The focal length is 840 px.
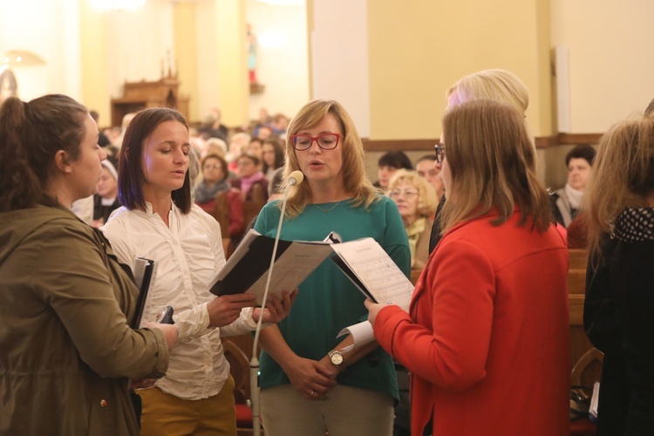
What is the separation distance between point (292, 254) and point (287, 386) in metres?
0.60

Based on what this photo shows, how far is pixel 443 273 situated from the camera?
200 cm

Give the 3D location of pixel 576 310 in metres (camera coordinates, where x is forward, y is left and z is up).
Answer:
(3.59, -1.06, -0.40)

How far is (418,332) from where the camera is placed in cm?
209

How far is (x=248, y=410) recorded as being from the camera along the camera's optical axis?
384 cm

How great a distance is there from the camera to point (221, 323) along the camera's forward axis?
2.48 m

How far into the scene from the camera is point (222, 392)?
2682 mm

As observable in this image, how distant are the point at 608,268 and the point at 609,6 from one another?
5.50 meters

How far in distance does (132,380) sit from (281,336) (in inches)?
24.4

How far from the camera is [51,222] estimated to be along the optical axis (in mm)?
1968

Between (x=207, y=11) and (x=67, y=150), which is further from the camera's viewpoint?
(x=207, y=11)

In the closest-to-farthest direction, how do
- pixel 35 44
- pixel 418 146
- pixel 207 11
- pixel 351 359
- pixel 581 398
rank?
pixel 351 359 < pixel 581 398 < pixel 418 146 < pixel 35 44 < pixel 207 11

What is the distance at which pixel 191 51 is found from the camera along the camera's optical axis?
21.4 m

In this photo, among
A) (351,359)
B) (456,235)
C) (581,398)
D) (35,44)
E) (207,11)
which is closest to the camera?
(456,235)

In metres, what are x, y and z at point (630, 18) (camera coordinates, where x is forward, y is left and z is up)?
(7.10, -2.55, 1.68)

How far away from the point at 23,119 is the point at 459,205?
3.58 feet

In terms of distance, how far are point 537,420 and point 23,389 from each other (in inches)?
49.5

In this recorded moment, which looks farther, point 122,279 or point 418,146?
point 418,146

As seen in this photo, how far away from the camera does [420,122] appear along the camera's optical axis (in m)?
6.93

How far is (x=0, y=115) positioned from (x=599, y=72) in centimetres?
613

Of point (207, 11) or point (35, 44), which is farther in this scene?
point (207, 11)

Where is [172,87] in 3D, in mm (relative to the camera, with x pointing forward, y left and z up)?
(19953, 3669, 3090)

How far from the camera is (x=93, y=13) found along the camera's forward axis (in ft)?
58.9
